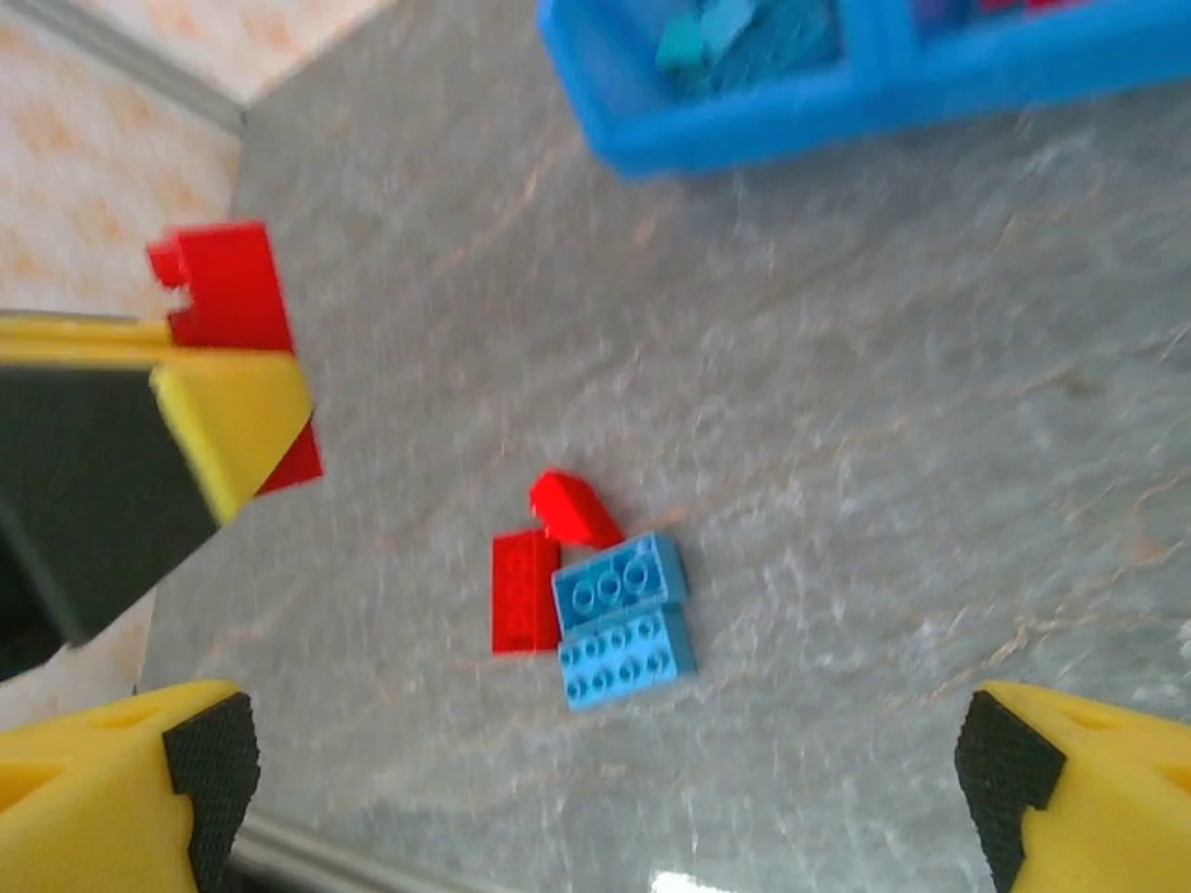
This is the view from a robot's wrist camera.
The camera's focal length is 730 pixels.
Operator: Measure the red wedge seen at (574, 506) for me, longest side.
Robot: 4.9 centimetres.
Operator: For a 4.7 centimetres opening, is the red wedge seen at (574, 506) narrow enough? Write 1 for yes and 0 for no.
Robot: 1
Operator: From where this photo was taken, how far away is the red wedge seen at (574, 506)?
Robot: 36.6 centimetres.
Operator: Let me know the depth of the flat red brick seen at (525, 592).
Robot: 38.7 centimetres.
